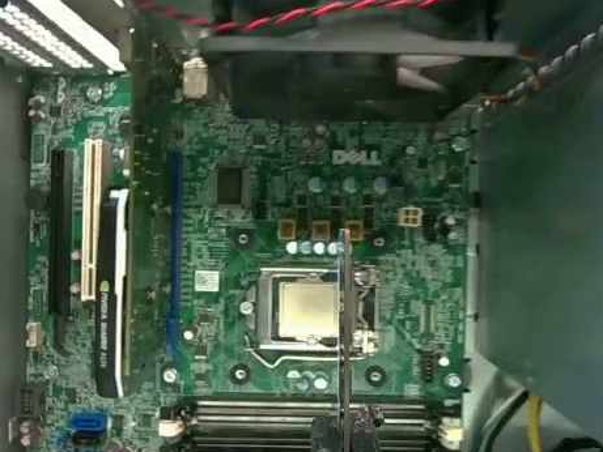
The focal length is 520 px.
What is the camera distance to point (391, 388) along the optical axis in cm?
28.8

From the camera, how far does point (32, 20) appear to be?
216 millimetres

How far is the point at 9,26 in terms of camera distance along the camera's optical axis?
0.223m

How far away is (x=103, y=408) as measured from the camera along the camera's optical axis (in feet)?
0.945

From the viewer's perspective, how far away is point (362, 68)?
0.174m

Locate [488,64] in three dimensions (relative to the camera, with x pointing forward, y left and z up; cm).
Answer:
(16.0, -5.8, 5.0)

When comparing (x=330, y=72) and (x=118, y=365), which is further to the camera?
(x=118, y=365)

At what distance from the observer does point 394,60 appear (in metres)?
0.173

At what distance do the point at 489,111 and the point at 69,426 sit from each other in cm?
28.8

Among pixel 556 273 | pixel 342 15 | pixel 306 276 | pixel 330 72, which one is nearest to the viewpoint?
pixel 342 15

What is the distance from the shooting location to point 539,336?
215 mm

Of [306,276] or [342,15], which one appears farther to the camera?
[306,276]

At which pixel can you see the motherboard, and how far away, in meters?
[404, 294], 0.288 meters

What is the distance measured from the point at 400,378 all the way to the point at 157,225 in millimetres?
156

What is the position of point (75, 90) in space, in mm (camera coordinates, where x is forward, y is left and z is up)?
(291, 126, 75)

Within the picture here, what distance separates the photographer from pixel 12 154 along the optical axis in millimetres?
280

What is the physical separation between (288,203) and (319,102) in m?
0.080
